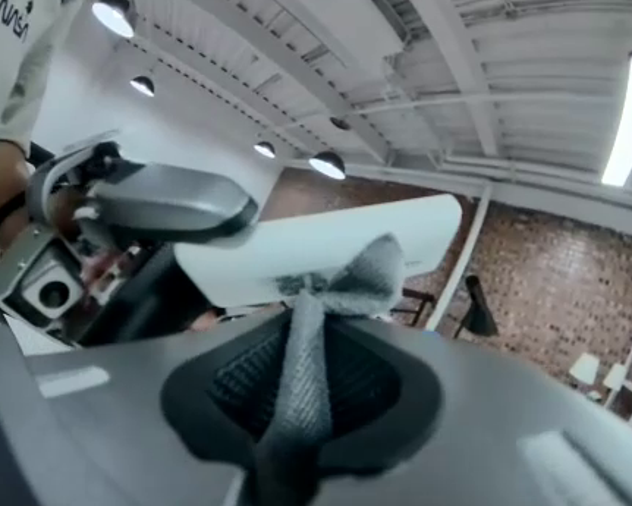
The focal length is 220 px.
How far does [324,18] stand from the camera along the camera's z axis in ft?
3.481

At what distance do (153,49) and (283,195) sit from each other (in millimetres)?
4703

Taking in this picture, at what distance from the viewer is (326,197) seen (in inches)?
177.13

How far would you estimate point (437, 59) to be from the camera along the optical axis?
4.232 ft

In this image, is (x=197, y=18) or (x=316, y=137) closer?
(x=197, y=18)

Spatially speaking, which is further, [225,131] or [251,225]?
[225,131]

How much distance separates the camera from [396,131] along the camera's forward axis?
9.141 ft

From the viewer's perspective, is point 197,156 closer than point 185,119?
No

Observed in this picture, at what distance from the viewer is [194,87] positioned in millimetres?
3780

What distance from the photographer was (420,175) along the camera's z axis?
114.98 inches

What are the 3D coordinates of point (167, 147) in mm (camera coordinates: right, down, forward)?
(-3530, -2345, 4177)

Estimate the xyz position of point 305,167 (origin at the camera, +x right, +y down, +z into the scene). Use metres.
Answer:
(-0.263, -2.194, 5.407)

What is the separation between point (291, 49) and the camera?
6.102 ft

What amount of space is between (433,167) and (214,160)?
4.962 meters

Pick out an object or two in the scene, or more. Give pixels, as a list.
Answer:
- cloth (296, 390)

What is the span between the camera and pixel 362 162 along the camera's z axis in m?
4.019

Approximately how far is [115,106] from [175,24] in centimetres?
265.9

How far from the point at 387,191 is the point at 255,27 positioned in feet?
9.729
